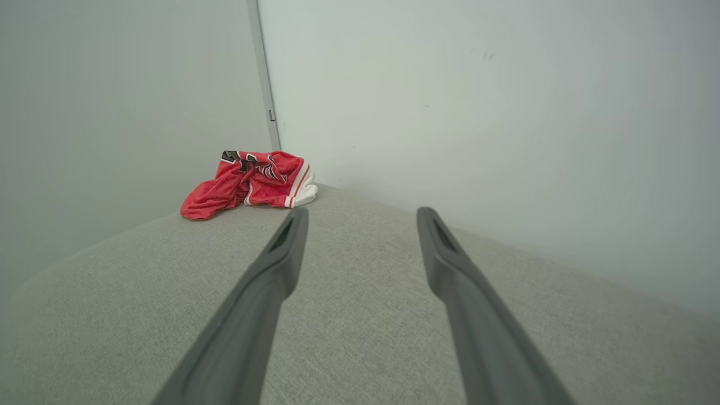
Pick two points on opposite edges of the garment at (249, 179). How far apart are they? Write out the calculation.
True size: about 21.7 cm
Opposite edges: (196, 187), (312, 171)
Size in the image = sqrt((312 - 196)^2 + (187 - 171)^2) = 117 px
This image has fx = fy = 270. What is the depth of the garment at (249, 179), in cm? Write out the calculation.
Depth = focal length * true size / size in the image = 270 * 21.7 / 117 = 50.1 cm
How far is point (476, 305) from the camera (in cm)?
6.9
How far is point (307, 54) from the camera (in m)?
0.728
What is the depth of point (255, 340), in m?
0.064
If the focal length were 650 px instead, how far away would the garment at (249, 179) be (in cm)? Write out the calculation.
Depth = focal length * true size / size in the image = 650 * 21.7 / 117 = 120.6 cm
